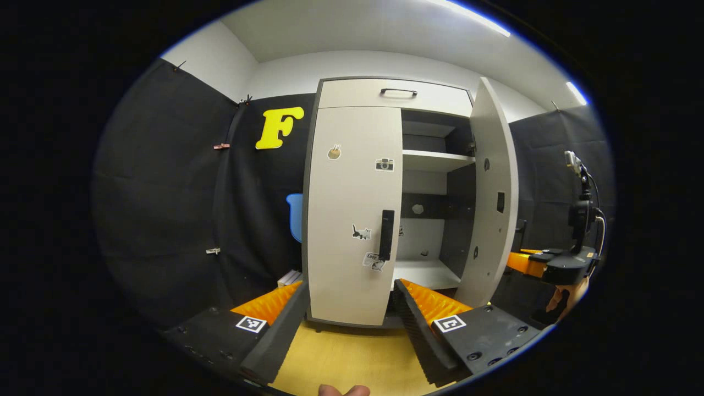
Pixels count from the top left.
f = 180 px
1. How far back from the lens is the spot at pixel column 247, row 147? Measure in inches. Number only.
35.7
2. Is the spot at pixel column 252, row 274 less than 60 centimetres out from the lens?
No.
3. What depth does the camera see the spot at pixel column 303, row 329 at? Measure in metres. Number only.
0.527
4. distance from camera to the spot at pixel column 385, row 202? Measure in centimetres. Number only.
45.9
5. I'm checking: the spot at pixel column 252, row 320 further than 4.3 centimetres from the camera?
Yes.
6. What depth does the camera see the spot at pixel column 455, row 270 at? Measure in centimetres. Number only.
54.6
